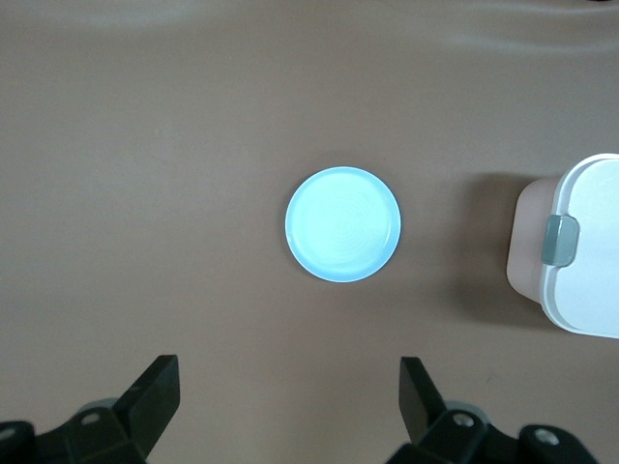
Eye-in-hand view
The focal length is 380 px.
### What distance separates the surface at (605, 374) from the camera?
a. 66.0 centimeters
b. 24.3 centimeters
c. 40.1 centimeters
a

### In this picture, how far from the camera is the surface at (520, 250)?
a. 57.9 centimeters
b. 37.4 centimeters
a

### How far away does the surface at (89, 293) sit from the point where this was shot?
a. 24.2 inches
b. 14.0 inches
a

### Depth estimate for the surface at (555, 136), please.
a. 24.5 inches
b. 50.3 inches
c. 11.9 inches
a

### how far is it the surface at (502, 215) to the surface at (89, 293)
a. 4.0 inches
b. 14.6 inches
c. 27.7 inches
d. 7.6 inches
c

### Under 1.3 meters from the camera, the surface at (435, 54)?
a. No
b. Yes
b

